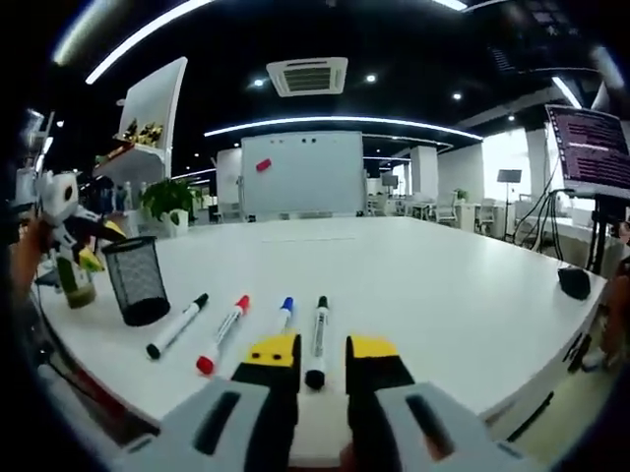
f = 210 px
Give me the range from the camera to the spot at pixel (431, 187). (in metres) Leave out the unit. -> 5.781
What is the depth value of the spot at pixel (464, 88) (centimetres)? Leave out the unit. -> 235.5
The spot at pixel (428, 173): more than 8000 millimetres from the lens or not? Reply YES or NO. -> NO
